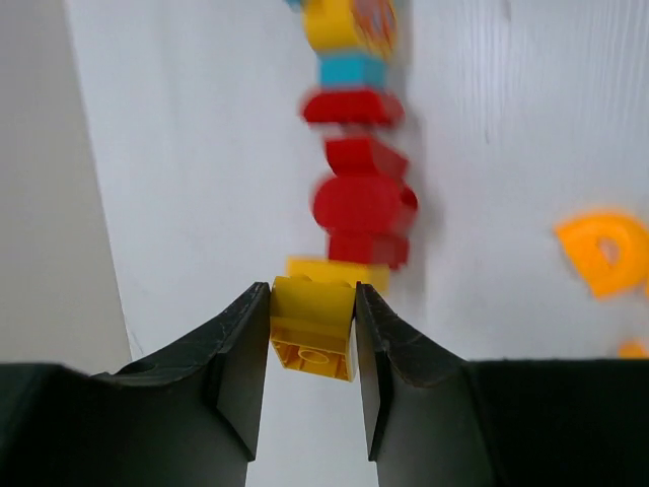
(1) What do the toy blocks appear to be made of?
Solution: Plastic
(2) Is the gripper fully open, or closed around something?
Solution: Closed around something
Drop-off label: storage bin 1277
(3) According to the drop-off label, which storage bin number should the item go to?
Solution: The item should go to storage bin 1277.
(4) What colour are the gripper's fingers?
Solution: Black
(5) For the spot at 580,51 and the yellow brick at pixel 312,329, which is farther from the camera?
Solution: The spot at 580,51
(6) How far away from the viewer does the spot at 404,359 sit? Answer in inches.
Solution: 3.1 inches
